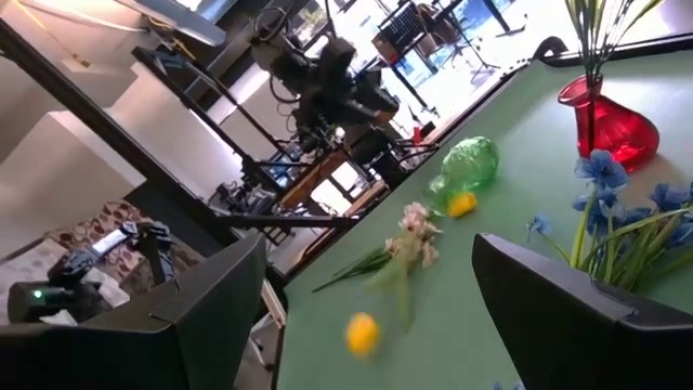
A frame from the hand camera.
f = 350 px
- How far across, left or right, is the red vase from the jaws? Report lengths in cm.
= right 27.1
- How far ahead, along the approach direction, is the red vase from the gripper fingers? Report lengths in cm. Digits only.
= 25.3
